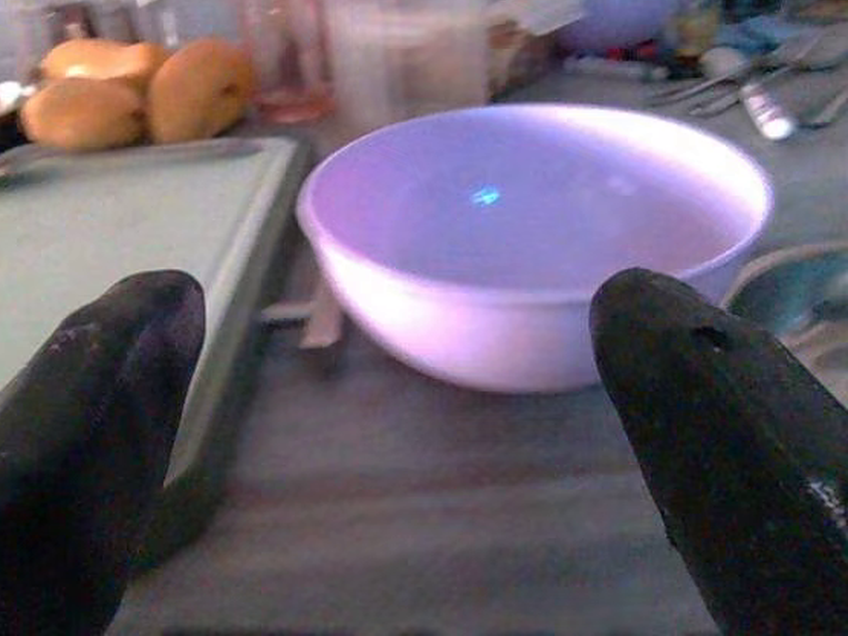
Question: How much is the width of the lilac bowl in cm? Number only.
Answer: 11

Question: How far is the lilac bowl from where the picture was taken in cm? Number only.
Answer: 24

